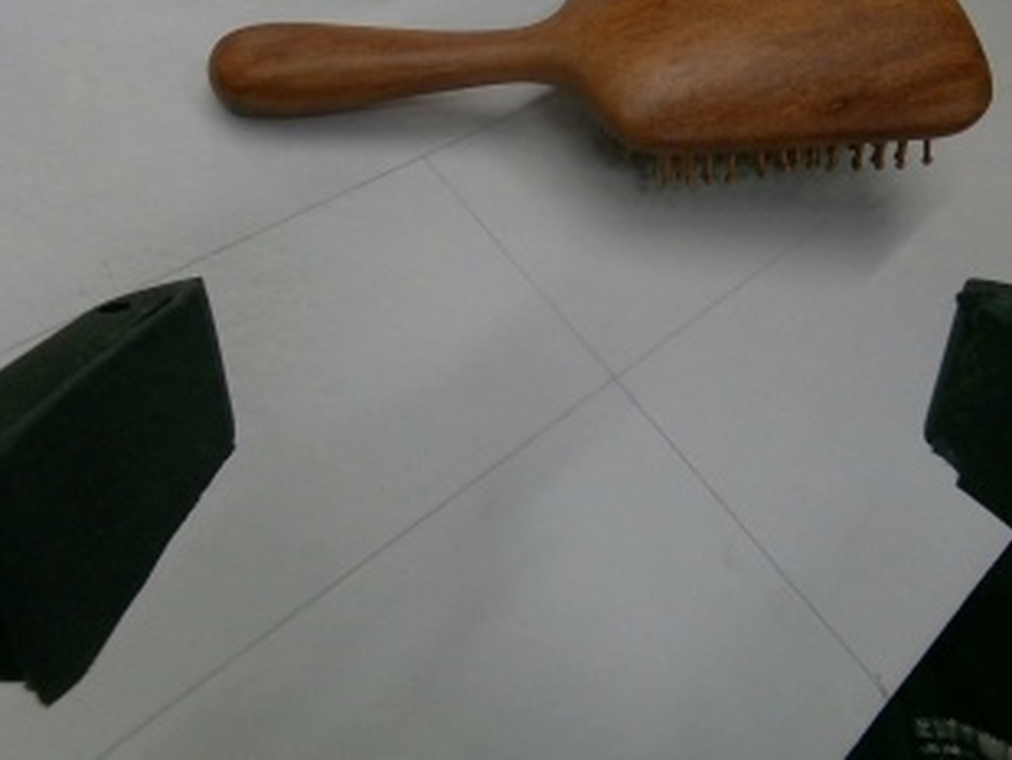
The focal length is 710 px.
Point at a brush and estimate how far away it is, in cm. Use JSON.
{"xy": [765, 73], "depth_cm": 20.6}
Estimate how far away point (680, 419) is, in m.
0.202
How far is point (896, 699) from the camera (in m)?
0.180
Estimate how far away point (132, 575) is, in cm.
7.2
